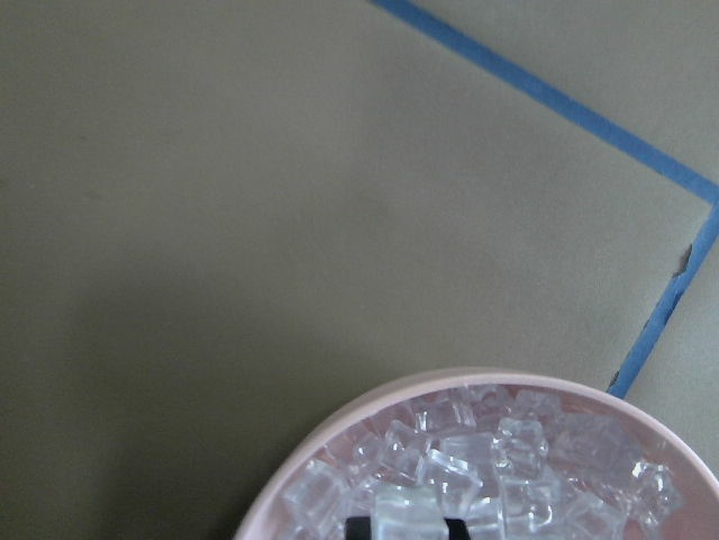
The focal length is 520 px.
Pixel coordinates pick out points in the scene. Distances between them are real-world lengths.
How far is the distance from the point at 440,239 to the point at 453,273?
0.02 m

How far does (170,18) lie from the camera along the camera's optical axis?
25.9 cm

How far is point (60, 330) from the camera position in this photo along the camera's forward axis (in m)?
0.27

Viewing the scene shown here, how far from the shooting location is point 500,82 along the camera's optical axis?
0.27 metres

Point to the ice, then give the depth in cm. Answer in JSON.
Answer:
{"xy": [449, 461], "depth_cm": 21.4}

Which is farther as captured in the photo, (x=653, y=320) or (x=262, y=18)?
(x=653, y=320)

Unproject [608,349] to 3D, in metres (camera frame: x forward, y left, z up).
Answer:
(0.282, -0.134, -0.044)

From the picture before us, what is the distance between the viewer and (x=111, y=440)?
275 millimetres

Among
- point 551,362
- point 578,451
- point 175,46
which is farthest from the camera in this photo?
point 551,362

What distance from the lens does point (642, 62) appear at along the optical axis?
0.27 metres

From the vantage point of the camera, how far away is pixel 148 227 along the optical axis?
0.27 metres

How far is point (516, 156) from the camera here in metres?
0.27

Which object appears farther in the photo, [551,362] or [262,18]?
[551,362]

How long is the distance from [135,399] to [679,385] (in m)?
0.29

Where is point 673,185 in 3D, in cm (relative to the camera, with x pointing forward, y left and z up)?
(27.6, -16.7, 4.4)

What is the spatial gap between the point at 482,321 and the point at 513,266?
34mm

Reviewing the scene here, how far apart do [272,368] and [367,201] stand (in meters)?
0.10

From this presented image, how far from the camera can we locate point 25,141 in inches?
10.26
